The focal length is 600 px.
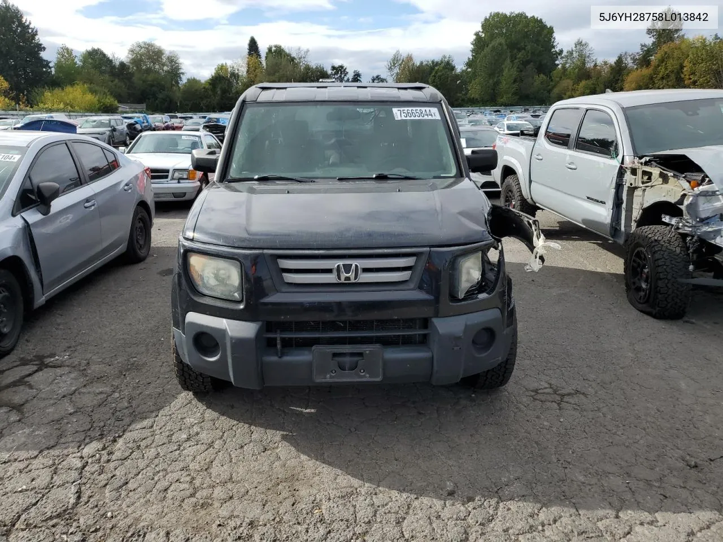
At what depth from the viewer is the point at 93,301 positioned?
5.99m

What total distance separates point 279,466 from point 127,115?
44.3 m

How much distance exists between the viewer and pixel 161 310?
224 inches

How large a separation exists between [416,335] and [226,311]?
102cm

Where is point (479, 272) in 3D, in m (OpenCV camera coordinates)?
(0.65, 0.01, 3.28)

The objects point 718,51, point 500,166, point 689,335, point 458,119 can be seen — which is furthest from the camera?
point 718,51

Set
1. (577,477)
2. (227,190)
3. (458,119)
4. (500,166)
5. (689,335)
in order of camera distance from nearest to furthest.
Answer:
1. (577,477)
2. (227,190)
3. (689,335)
4. (500,166)
5. (458,119)

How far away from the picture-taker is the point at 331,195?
3.60 meters

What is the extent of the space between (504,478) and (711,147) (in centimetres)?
424

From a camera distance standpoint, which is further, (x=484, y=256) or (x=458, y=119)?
(x=458, y=119)

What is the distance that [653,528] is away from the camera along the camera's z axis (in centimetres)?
273

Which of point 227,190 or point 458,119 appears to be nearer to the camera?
point 227,190

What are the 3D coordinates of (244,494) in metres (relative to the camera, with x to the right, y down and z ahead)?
(-0.58, 1.12, 2.98)

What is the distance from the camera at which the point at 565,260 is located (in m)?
7.60

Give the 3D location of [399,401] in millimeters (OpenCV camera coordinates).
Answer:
(249, 856, 3900)

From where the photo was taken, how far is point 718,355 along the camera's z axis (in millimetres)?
4637

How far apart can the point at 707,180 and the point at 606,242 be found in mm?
3637

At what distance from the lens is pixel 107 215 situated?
6328 mm

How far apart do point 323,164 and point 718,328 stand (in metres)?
3.75

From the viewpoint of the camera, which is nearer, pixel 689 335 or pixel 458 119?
pixel 689 335

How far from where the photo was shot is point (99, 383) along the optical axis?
413 centimetres

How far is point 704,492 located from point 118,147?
27.8 m

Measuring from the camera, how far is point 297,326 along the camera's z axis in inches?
125
